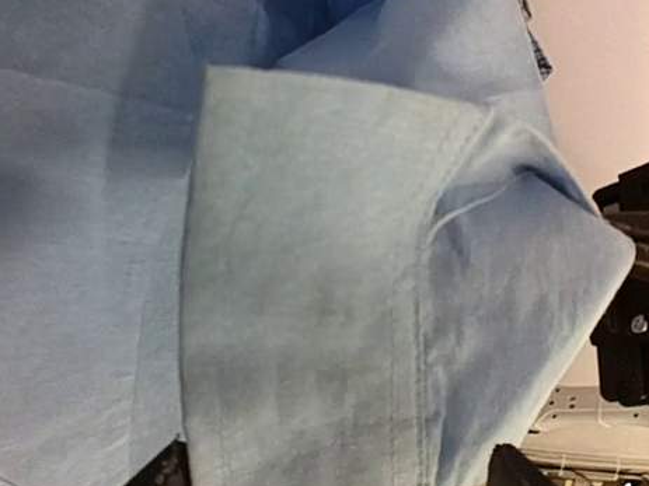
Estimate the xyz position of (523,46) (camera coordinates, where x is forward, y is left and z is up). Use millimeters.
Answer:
(127, -61, 60)

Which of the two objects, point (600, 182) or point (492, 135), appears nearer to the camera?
point (492, 135)

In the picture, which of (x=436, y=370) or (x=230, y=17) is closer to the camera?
(x=436, y=370)

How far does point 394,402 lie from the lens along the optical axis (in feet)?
0.319

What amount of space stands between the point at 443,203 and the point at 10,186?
128 millimetres

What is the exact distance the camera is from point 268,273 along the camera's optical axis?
0.090 m

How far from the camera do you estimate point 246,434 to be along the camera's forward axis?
8.6 centimetres

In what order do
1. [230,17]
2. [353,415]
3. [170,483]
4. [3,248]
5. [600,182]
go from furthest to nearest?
[600,182] > [230,17] > [3,248] > [353,415] > [170,483]

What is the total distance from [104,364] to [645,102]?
31.15 inches

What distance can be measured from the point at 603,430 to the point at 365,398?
873mm

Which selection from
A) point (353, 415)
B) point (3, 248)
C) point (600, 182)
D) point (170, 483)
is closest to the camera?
point (170, 483)

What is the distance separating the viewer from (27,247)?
0.131 m

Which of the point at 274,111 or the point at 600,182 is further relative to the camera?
the point at 600,182

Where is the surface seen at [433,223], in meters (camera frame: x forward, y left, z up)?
(0.102, -0.024, 0.004)

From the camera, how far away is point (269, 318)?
90 mm

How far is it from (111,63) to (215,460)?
0.463ft

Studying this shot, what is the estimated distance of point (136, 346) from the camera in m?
0.173

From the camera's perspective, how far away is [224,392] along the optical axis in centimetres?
8.5

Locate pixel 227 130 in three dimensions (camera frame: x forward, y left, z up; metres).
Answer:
(0.082, 0.018, 0.020)

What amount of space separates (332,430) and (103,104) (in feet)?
0.442

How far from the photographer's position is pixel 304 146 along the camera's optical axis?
0.087 m

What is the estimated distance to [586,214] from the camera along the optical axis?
0.106 meters
